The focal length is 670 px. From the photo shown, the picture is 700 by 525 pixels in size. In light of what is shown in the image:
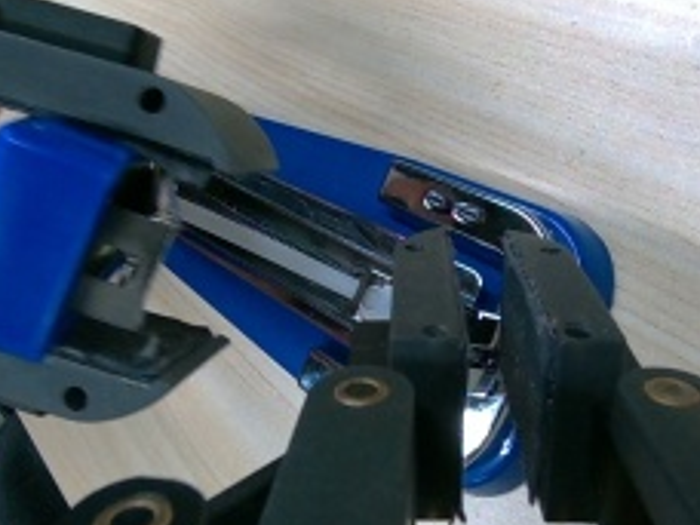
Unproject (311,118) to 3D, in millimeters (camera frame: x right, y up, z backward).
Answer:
(-10, 40, -187)

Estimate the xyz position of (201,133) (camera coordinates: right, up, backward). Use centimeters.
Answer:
(-1.7, 1.5, -8.1)

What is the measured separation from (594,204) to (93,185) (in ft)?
0.298

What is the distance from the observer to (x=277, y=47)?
20.3 cm

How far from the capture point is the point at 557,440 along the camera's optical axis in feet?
0.239

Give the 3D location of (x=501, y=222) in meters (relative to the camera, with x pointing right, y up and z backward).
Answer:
(0.028, 0.007, -0.122)

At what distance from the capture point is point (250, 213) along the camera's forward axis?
15.0cm

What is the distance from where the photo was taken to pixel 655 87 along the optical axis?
0.406 ft

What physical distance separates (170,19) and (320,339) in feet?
0.520

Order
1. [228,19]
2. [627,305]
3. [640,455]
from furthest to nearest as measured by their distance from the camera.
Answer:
[228,19] > [627,305] > [640,455]

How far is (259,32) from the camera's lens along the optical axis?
21.0 cm

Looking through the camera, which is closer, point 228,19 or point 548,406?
point 548,406

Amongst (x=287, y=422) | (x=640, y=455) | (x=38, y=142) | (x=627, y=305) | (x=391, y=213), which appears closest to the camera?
(x=640, y=455)

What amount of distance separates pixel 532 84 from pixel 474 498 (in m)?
0.088

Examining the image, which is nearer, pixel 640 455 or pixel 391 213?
pixel 640 455

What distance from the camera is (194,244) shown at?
16.7 cm

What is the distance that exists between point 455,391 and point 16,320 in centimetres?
5.3

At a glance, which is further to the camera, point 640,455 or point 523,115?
point 523,115

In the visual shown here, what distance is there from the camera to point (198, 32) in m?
0.233

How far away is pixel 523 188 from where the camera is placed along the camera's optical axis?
138 millimetres

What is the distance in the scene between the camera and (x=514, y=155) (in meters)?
0.142
